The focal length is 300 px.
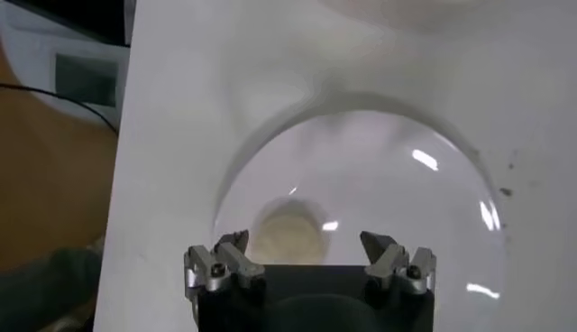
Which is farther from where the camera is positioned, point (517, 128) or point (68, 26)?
point (68, 26)

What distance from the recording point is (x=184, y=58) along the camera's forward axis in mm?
324

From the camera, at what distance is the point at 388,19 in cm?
33.0

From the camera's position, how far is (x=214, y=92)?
0.327 m

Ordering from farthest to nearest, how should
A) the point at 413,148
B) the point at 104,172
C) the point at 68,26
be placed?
the point at 104,172 > the point at 68,26 > the point at 413,148

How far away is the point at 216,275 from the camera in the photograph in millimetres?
144

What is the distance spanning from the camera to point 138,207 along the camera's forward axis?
32.7 cm

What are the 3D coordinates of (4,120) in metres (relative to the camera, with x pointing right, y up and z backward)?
(-0.883, 0.151, -0.915)

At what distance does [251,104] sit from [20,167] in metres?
0.999

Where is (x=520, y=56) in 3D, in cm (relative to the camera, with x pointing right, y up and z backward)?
(26.0, 12.8, -33.6)

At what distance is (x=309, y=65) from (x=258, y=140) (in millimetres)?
100

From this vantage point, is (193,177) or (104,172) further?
(104,172)

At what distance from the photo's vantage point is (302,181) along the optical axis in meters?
0.327

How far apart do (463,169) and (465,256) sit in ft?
0.325

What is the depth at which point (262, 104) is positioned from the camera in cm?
32.9

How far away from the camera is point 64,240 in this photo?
37.04 inches

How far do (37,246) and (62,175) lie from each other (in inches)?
9.43
